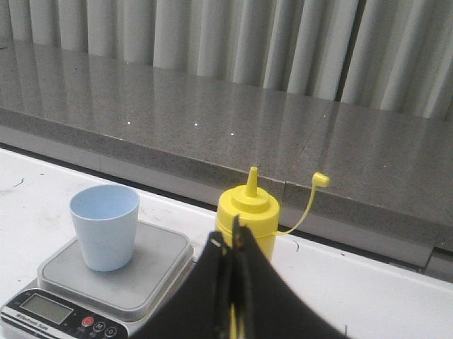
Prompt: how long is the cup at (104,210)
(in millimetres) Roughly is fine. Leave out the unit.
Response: 99

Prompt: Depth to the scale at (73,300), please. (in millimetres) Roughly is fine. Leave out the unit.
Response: 391

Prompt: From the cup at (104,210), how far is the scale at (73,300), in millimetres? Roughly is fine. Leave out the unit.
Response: 103

